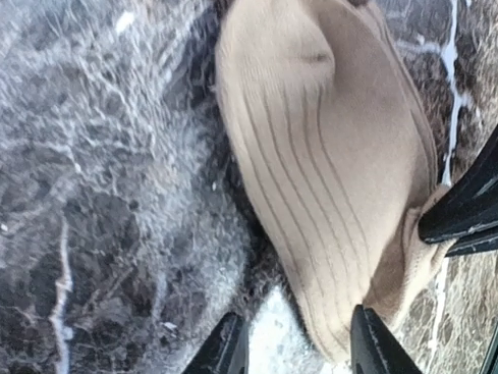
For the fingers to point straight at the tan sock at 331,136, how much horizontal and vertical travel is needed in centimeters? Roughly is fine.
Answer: right 1 and up 3
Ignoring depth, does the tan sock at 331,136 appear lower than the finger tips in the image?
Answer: no
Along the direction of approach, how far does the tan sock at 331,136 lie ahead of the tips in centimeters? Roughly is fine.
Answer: 6
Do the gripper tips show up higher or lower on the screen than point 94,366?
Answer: higher
